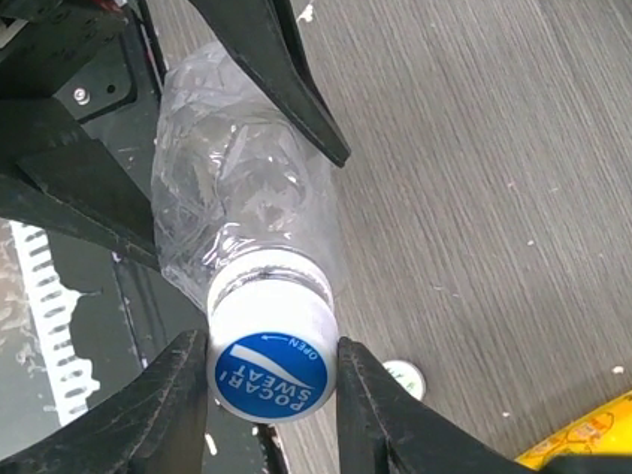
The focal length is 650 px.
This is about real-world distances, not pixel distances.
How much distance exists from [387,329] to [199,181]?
214mm

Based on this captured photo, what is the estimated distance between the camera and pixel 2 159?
0.173m

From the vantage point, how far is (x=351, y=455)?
109 mm

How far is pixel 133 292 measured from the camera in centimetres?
41.0

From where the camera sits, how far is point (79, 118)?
43.2 centimetres

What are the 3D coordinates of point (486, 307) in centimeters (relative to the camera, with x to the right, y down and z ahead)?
(9.4, 4.0, 36.3)

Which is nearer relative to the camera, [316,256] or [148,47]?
[316,256]

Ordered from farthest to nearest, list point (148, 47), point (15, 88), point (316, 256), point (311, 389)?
point (148, 47) > point (15, 88) > point (316, 256) > point (311, 389)

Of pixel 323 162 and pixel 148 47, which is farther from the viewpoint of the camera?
pixel 148 47

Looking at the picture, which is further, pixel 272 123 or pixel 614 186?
pixel 614 186

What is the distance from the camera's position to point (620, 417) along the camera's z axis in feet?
0.975

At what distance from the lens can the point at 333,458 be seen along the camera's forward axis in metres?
0.368

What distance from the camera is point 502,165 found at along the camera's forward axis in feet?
1.227

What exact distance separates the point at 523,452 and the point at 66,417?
0.917 ft

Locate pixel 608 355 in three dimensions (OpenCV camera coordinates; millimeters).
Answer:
(155, 63, 346)

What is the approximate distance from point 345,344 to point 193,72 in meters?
0.121

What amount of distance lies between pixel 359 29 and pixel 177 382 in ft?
1.111

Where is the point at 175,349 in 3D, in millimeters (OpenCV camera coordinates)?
(-29, 23, 129)

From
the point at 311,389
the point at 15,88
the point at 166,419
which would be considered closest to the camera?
the point at 166,419

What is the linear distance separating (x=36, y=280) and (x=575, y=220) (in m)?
0.338

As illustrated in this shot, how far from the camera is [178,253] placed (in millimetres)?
193

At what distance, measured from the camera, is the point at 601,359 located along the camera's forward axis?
346 mm

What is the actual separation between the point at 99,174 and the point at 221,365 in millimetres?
105
